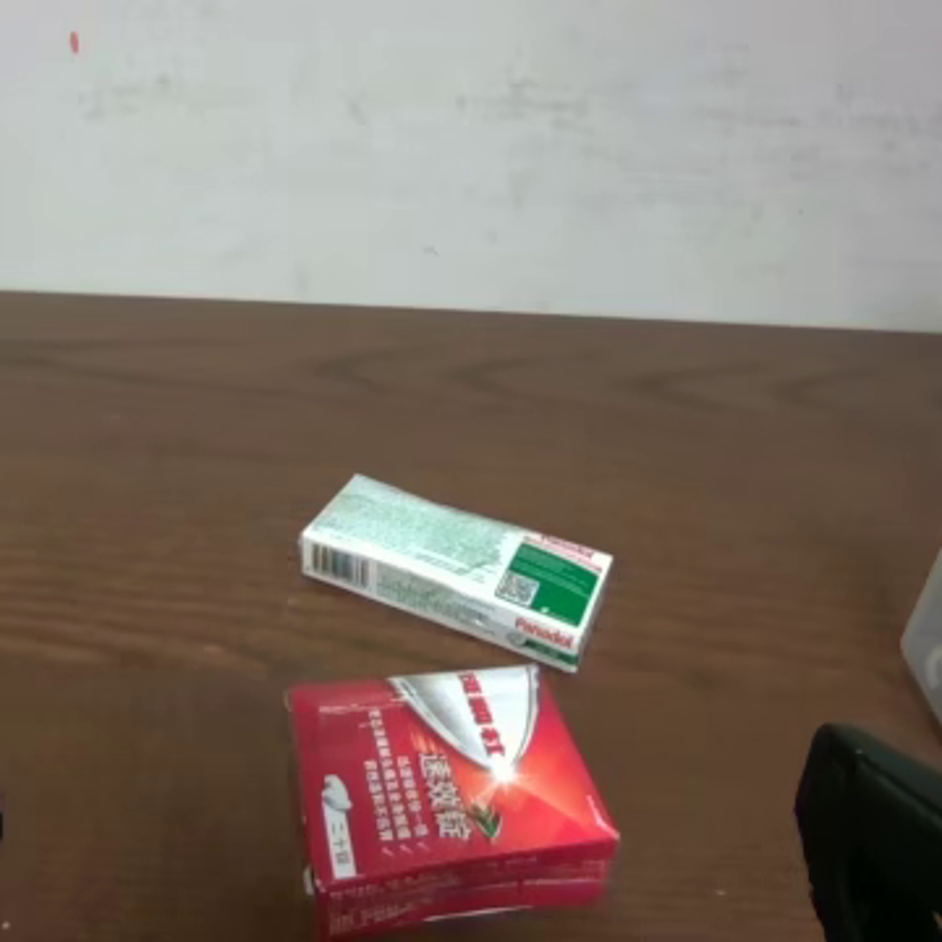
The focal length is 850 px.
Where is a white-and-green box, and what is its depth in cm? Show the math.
Location: (456, 569)
Endpoints: (310, 524), (592, 614)
Apparent size = sqrt((592 - 310)^2 + (614 - 524)^2) = 296 px
True size: about 11.7 cm
Depth = focal length * true size / apparent size = 850 * 11.7 / 296 = 33.6 cm
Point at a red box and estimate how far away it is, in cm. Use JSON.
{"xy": [448, 791], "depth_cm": 24.0}
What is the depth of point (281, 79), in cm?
52.1
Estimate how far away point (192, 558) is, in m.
0.376
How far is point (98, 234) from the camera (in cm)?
58.2
